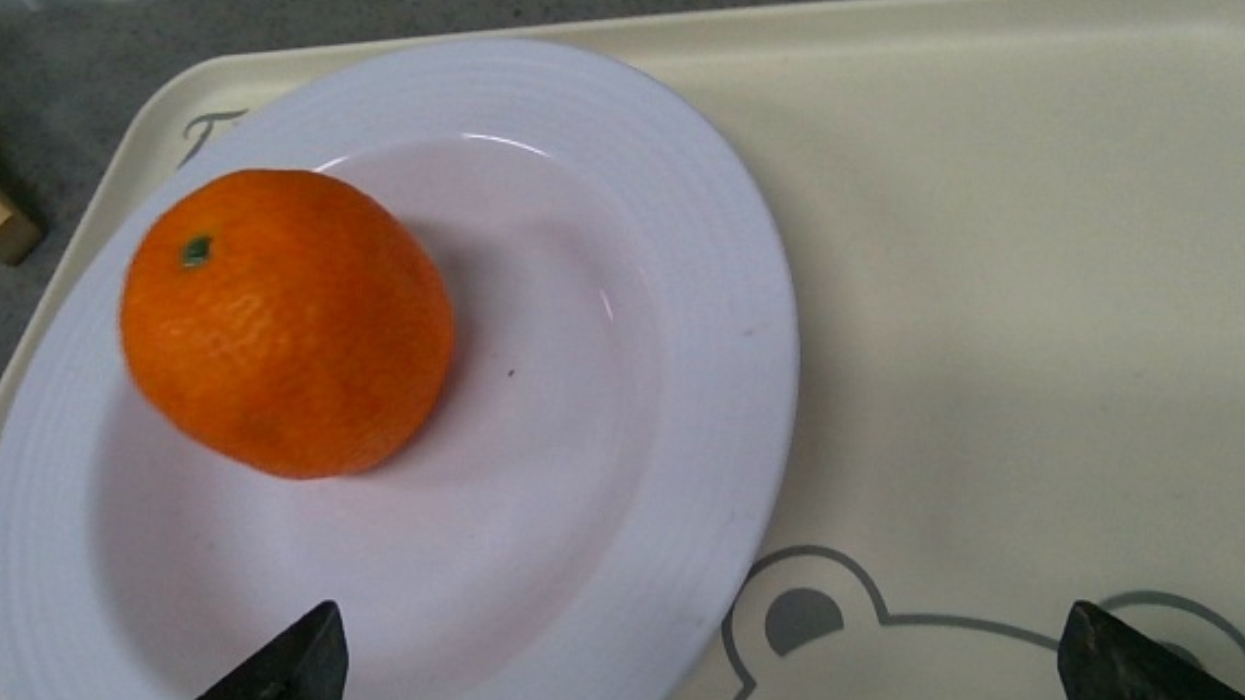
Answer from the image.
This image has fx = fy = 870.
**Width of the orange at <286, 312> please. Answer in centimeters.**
It measures about 7.4 centimeters.

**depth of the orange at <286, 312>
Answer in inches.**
Estimated at 7.2 inches.

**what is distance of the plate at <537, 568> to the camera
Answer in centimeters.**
19.9 centimeters, roughly.

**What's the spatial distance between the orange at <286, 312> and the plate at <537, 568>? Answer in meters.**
Somewhere around 0.078 meters.

